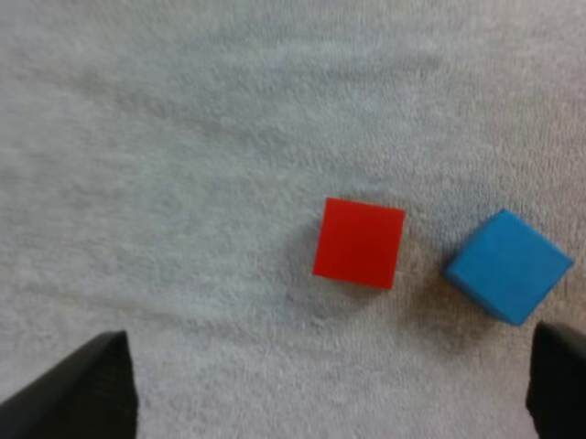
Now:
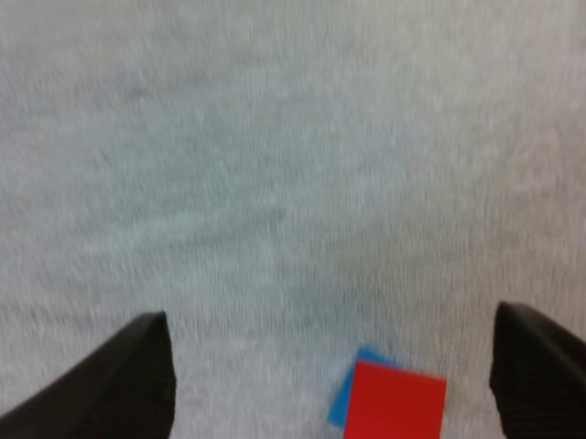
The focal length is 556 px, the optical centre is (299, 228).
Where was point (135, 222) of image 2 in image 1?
[280, 42]
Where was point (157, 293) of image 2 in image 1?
[289, 120]
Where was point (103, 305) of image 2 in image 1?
[234, 121]
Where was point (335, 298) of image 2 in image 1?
[472, 164]
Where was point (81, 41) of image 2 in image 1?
out of view
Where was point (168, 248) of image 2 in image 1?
[309, 76]
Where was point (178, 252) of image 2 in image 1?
[318, 83]
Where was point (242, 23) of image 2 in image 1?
out of view
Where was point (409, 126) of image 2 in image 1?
out of view
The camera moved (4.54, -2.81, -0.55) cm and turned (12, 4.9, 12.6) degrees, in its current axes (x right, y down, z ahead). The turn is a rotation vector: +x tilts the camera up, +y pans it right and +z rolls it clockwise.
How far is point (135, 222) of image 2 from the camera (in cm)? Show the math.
Match in image 1: (280, 42)
Lens distortion: small
Without the rotation = (280, 42) rotated by (-12, -4.9, -12.6) degrees = (208, 176)
Parallax in x = 208 − 135 = 73 px
Pixels from centre = 208 − 299 = -91 px
Depth = (focal length × move right − pixels from centre × move ahead) ÷ parallax = (556 × 4.54 − (-91) × (-0.55)) ÷ 73 = (2524.24 − 50.05) ÷ 73 = 2474.19 ÷ 73 = 33.9 cm
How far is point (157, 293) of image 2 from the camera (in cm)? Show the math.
Match in image 1: (289, 120)
Lens distortion: small
Without the rotation = (289, 120) rotated by (-12, -4.9, -12.6) degrees = (232, 247)
Parallax in x = 232 − 157 = 75 px
Pixels from centre = 232 − 299 = -67 px
Depth = (focal length × move right − pixels from centre × move ahead) ÷ parallax = (556 × 4.54 − (-67) × (-0.55)) ÷ 75 = (2524.24 − 36.85) ÷ 75 = 2487.39 ÷ 75 = 33.2 cm
